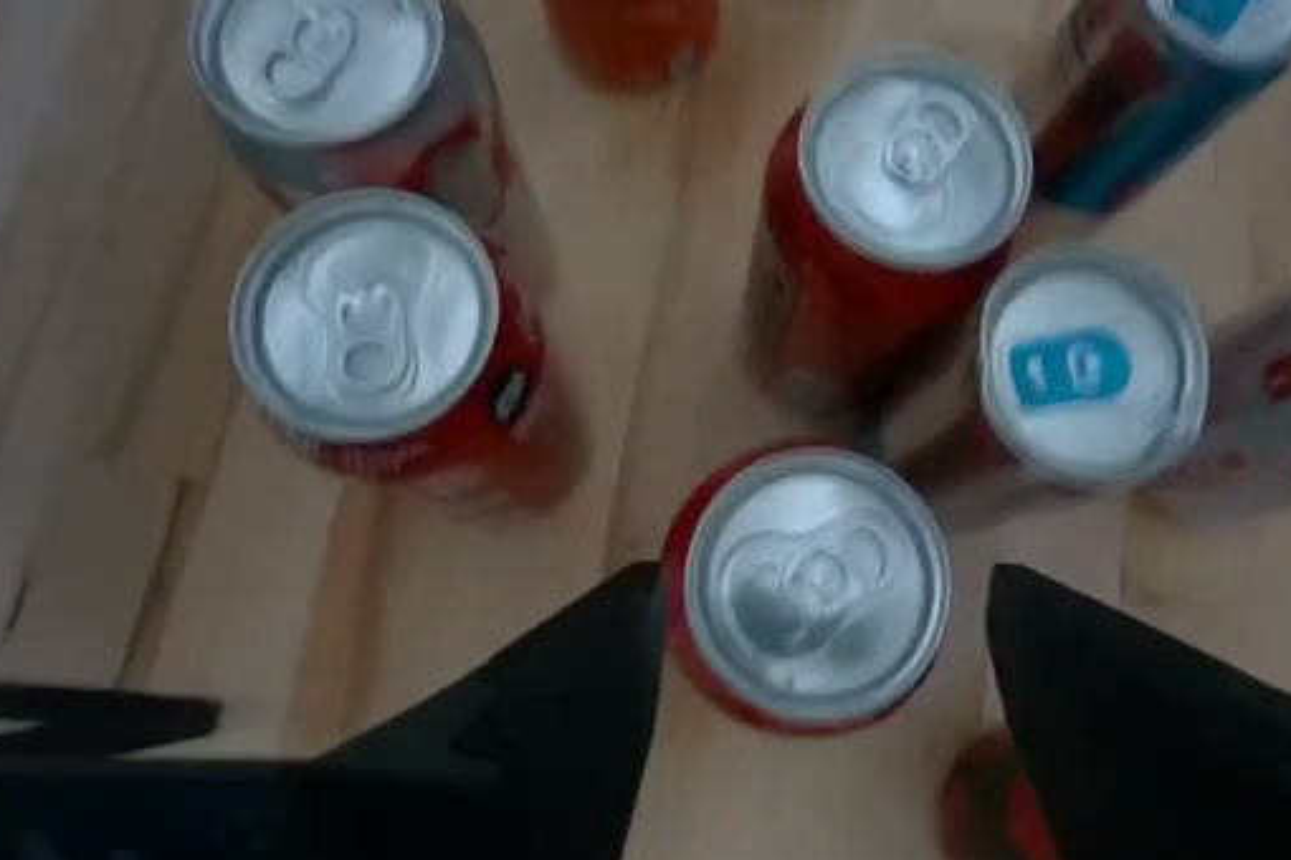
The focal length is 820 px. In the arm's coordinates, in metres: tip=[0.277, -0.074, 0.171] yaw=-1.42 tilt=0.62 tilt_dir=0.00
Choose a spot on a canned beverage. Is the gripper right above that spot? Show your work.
Canned beverage: pixel (806, 557)
Spot straight below the gripper: (782, 630)
Offset right in the image ≈ 0.005 m
Offset up in the image ≈ 0.014 m
Image right, in the arm's axes = (cos(yaw), sin(yaw)) = (cos(-1.42), sin(-1.42)) = (0.150, -0.989)
Image up, in the arm's axes = (-sin(yaw), cos(yaw)) = (0.989, 0.150)
Move = offset right · image right + offset up · image up = 0.005 · (0.150, -0.989) + 0.014 · (0.989, 0.150) = (0.015, -0.003) m
New position = tip + move = (0.277, -0.074) + (0.015, -0.003) = (0.292, -0.077) m
Length of the move = √(0.015² + (-0.003)²) = 0.015 m
Lined up (within 0.02 m)? 0.015 < 0.02, so yes
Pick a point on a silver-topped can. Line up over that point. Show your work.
Silver-topped can: pixel (1059, 418)
Spot straight below the gripper: (782, 630)
Offset right in the image ≈ 0.056 m
Offset up in the image ≈ 0.042 m
Image right, in the arm's axes = (cos(yaw), sin(yaw)) = (cos(-1.42), sin(-1.42)) = (0.150, -0.989)
Image up, in the arm's axes = (-sin(yaw), cos(yaw)) = (0.989, 0.150)
Move = offset right · image right + offset up · image up = 0.056 · (0.150, -0.989) + 0.042 · (0.989, 0.150) = (0.050, -0.049) m
New position = tip + move = (0.277, -0.074) + (0.050, -0.049) = (0.327, -0.123) m
Length of the move = √(0.050² + (-0.049)²) = 0.070 m
Lined up to begin with (within 0.02 m)? 0.070 ≥ 0.02, so no
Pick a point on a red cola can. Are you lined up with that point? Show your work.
Red cola can: pixel (350, 87)
Spot straight below the gripper: (782, 630)
Offset right in the image ≈ -0.096 m
Offset up in the image ≈ 0.117 m
Image right, in the arm's axes = (cos(yaw), sin(yaw)) = (cos(-1.42), sin(-1.42)) = (0.150, -0.989)
Image up, in the arm's axes = (-sin(yaw), cos(yaw)) = (0.989, 0.150)
Move = offset right · image right + offset up · image up = -0.096 · (0.150, -0.989) + 0.117 · (0.989, 0.150) = (0.101, 0.112) m
New position = tip + move = (0.277, -0.074) + (0.101, 0.112) = (0.378, 0.038) m
Length of the move = √(0.101² + 0.112²) = 0.151 m
Lined up (within 0.02 m)? 0.151 ≥ 0.02, so no
